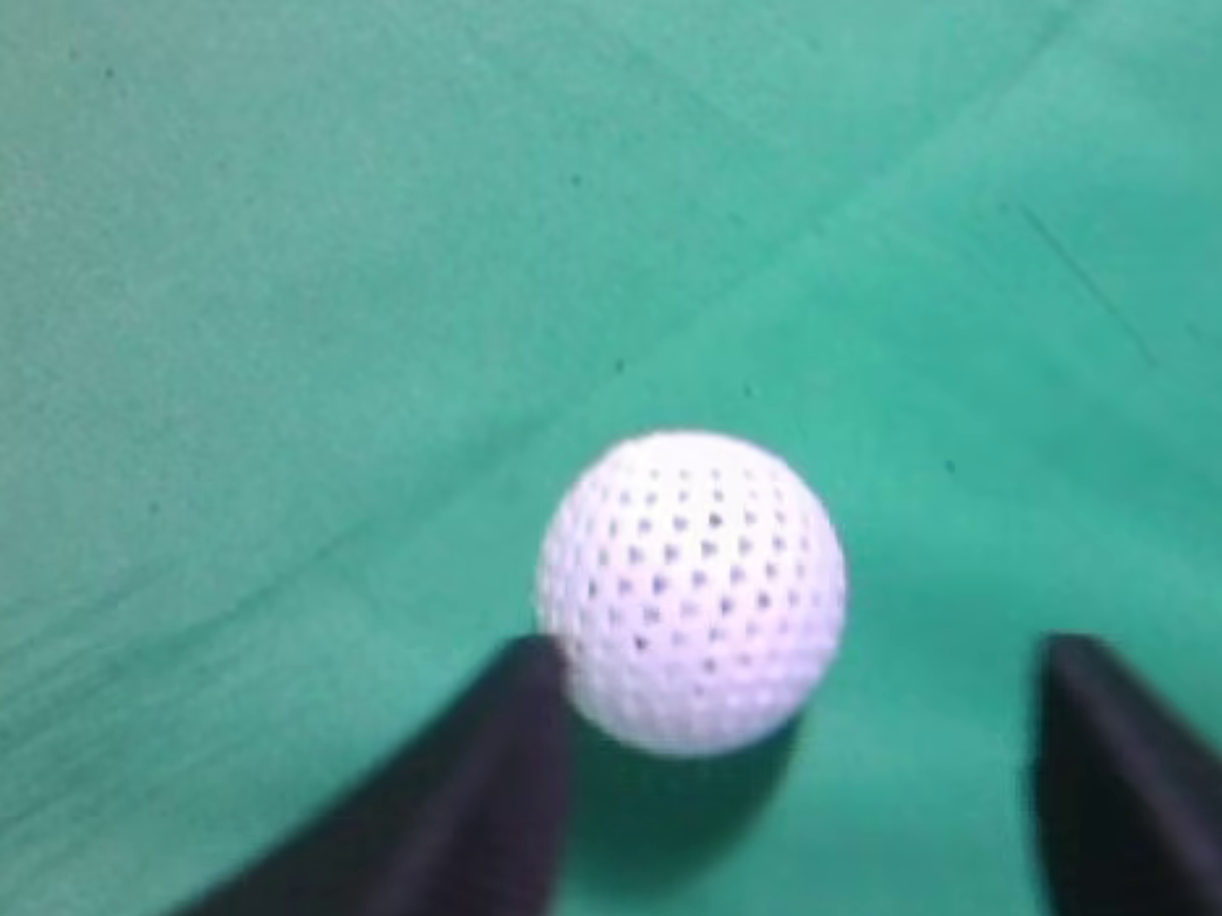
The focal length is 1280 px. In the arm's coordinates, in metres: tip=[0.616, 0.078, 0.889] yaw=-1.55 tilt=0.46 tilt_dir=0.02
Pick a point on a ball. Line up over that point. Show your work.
Ball: at (692, 592)
Spot straight below the gripper: (808, 680)
Offset right in the image ≈ -0.014 m
Offset up in the image ≈ 0.011 m
Image right, in the arm's axes = (cos(yaw), sin(yaw)) = (cos(-1.55), sin(-1.55)) = (0.021, -1.000)
Image up, in the arm's axes = (-sin(yaw), cos(yaw)) = (1.000, 0.021)
Move = offset right × image right + offset up × image up = -0.014 × (0.021, -1.000) + 0.011 × (1.000, 0.021) = (0.011, 0.014) m
Target = tip + move = (0.616, 0.078) + (0.011, 0.014) = (0.627, 0.092) m
Length of the move = √(0.011² + 0.014²) = 0.018 m
Lined up to begin with (within 0.02 m)? 0.018 < 0.02, so yes
